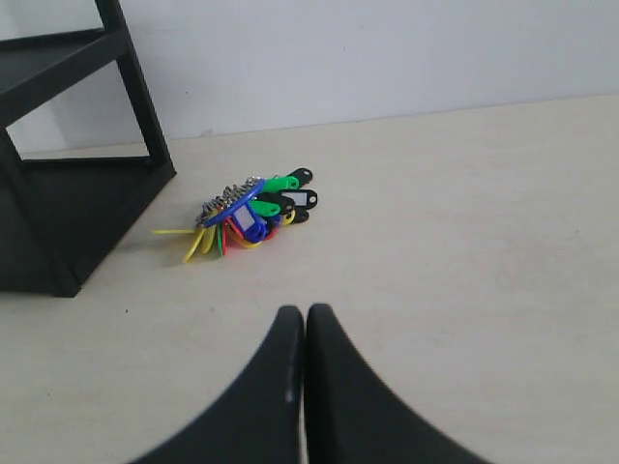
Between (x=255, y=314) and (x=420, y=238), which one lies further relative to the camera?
(x=420, y=238)

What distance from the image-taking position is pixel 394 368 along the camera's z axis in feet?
1.069

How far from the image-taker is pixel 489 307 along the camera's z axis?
1.176 feet

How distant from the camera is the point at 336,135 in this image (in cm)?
65.3

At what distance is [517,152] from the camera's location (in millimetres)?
544

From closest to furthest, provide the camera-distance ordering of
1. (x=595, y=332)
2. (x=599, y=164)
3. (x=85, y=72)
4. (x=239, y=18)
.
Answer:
(x=595, y=332), (x=85, y=72), (x=599, y=164), (x=239, y=18)

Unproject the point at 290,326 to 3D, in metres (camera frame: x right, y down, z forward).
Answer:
(-0.004, 0.024, 0.102)

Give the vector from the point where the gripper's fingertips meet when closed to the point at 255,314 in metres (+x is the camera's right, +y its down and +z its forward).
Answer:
(-0.042, 0.051, 0.268)

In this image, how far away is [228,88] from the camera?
2.182ft

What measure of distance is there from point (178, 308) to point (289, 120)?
0.363 m

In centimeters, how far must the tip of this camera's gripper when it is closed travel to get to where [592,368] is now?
26.7

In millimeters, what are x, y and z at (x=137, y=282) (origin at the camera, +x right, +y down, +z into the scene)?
(-158, 65, 445)

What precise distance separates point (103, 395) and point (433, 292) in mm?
257

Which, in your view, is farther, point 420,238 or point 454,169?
point 454,169

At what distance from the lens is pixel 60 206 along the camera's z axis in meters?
0.556

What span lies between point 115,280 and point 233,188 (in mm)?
153

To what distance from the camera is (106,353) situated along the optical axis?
376 millimetres

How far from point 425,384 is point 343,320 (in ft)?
0.261

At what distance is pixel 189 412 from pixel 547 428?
222mm

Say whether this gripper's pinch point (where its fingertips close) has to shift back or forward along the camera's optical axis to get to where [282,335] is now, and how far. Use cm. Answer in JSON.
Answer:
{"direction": "back", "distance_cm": 2.3}

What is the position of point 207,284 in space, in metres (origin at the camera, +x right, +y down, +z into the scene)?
(-0.090, 0.065, 0.429)

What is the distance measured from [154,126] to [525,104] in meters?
0.484

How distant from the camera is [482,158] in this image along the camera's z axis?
545 millimetres

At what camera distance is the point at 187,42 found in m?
0.632

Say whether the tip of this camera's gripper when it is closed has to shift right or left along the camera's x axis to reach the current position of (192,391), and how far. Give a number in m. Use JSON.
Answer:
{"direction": "left", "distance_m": 0.080}

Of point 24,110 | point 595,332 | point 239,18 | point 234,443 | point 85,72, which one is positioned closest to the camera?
point 234,443

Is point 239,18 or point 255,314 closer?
point 255,314
